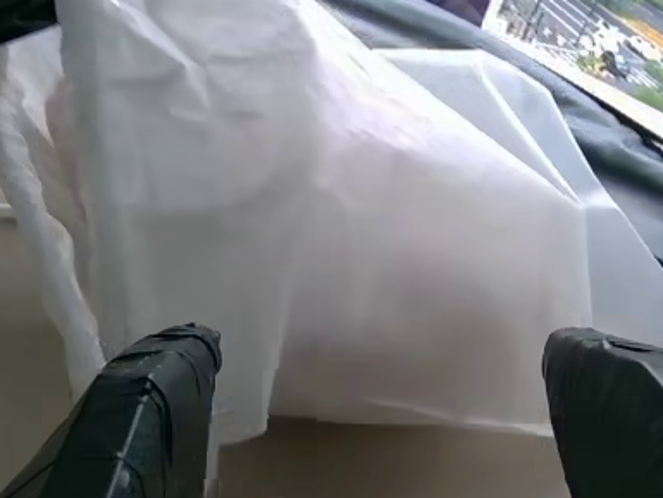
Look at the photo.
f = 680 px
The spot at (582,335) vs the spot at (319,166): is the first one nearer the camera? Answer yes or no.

yes

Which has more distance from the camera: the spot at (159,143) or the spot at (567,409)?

the spot at (159,143)

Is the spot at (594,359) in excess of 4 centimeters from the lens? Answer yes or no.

yes

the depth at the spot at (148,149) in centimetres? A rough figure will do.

14 centimeters

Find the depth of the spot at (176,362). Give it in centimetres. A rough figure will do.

8 centimeters

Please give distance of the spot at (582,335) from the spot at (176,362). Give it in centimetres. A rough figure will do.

6 centimeters

